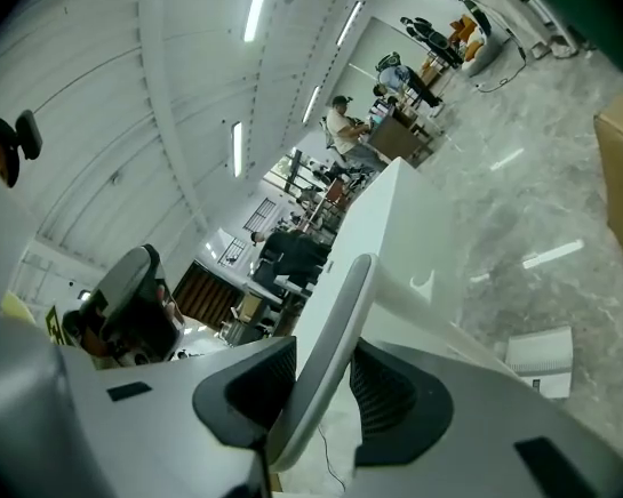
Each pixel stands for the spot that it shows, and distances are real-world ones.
Straight-line distance, the spot at pixel (422, 121) to the spot at pixel (257, 311): four hundred eighty-seven centimetres.
From the lens, the spot at pixel (288, 161) is about four hundred ninety centimetres away.
Between the spot at pixel (242, 318) and the spot at pixel (248, 160), the one more in the foreground is the spot at pixel (242, 318).
distance from the spot at pixel (242, 318) to the spot at pixel (209, 185) is roughly two hundred seventy-one centimetres
Measured in 3D, the distance from the spot at pixel (248, 160) to the spot at pixel (288, 161) is one hundred forty-two centimetres.
